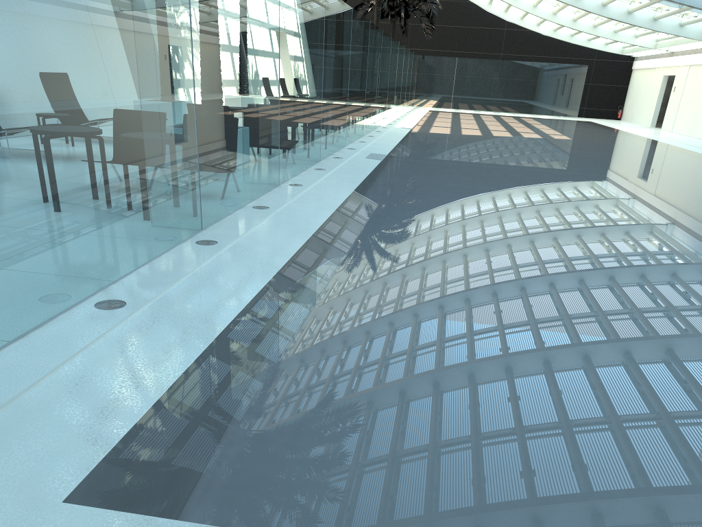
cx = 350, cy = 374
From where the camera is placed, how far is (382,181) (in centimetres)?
946

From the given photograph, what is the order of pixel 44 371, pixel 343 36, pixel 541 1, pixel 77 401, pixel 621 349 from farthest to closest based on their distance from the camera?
pixel 541 1 > pixel 343 36 > pixel 621 349 > pixel 44 371 > pixel 77 401

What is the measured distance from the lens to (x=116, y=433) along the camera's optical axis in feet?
8.65

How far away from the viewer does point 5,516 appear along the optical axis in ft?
6.94

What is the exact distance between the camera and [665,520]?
7.60 feet

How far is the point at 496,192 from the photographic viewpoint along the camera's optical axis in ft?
30.0

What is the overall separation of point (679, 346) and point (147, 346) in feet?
11.0

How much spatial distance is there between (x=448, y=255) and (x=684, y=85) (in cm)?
2630

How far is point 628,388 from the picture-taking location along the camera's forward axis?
3.34 meters

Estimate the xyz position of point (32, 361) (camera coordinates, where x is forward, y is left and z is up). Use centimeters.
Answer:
(311, 166, 7)

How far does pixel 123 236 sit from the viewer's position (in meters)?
4.33

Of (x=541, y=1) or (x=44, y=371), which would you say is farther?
(x=541, y=1)

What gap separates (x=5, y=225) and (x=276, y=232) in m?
3.12

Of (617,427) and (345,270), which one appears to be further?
(345,270)

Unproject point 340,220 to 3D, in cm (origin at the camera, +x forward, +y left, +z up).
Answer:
(675, 12, 174)

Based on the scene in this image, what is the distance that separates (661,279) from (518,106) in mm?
32442

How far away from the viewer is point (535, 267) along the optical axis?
545 cm

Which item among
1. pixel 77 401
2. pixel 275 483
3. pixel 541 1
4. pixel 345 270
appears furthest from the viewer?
pixel 541 1

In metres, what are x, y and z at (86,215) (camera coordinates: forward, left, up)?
(3.84, 1.70, 1.03)

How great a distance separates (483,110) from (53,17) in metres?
34.7

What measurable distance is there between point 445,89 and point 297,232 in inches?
1262

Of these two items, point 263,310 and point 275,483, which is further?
point 263,310

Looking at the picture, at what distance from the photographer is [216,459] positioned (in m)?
2.51
